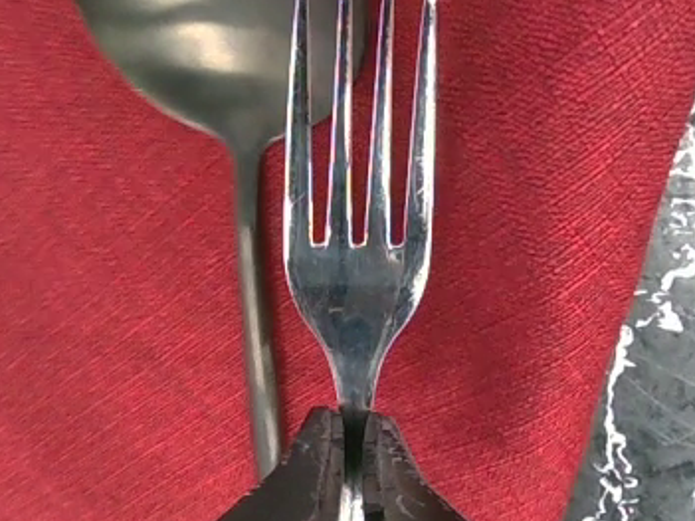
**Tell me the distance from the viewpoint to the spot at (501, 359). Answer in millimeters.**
It's about 155 mm away.

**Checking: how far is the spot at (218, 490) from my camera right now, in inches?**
It's 7.5 in away.

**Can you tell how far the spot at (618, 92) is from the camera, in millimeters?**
The camera is 130 mm from the spot at (618, 92).

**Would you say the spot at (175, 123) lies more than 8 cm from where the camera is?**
yes

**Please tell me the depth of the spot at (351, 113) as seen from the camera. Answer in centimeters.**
Roughly 13.1 cm from the viewpoint.

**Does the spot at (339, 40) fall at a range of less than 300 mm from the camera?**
yes

